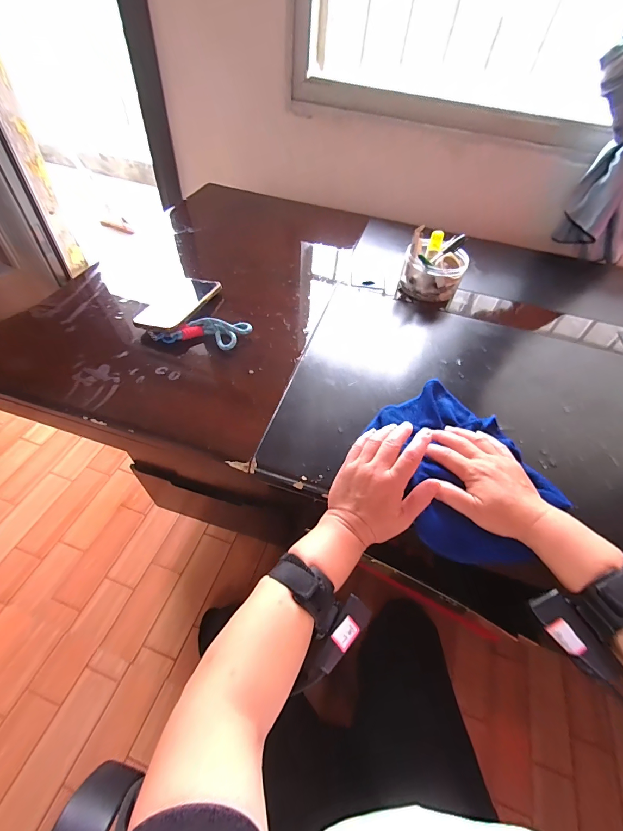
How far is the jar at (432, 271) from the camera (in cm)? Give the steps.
Opposite edges: (423, 226), (407, 298)
Real span ≈ 14.8 cm
Apparent span = sqrt((423 - 407)^2 + (298 - 226)^2) = 74 px
Focal length ≈ 340 px
Depth = focal length * real span / apparent span = 340 * 14.8 / 74 = 68.0 cm
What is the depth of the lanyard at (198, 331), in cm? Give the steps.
Opposite edges: (148, 332), (237, 343)
Real span ≈ 14.5 cm
Apparent span = sqrt((237 - 148)^2 + (343 - 332)^2) = 90 px
Depth = focal length * real span / apparent span = 340 * 14.5 / 90 = 54.8 cm
